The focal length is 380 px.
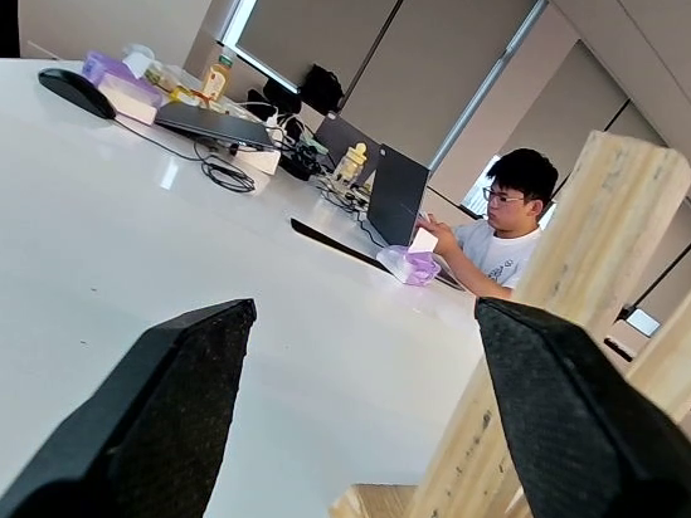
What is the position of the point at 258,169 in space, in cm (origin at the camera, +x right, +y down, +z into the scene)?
(-20.3, -21.0, 91.9)

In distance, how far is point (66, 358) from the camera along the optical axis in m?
0.209

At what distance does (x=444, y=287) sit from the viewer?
995 mm

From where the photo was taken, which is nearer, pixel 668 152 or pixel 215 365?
pixel 215 365

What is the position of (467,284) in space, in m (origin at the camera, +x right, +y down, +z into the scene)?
(0.384, 0.082, 1.185)

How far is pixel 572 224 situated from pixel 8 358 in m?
0.273

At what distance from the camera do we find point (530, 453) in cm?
6.9

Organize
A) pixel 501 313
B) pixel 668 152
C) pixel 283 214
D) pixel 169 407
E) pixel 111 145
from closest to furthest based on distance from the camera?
pixel 169 407 < pixel 501 313 < pixel 668 152 < pixel 111 145 < pixel 283 214

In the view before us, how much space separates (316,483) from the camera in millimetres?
226

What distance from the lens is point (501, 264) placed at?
1.337 metres

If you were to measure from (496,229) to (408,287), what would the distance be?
752 mm

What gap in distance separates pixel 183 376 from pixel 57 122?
22.09 inches

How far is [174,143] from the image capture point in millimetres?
699

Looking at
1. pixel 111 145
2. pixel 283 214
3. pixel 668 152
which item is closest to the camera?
pixel 668 152

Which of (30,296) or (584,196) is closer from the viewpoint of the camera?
(584,196)

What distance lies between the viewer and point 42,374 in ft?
0.638

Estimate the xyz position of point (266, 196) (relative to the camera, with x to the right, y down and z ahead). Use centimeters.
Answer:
(-15.4, -12.1, 75.9)

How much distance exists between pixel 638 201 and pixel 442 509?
6.15 inches

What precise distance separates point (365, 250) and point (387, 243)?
21.7 centimetres

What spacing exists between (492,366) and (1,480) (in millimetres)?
189

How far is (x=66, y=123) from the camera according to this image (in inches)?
19.62

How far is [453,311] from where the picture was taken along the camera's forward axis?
82.6 centimetres

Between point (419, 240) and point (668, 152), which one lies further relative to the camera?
point (419, 240)
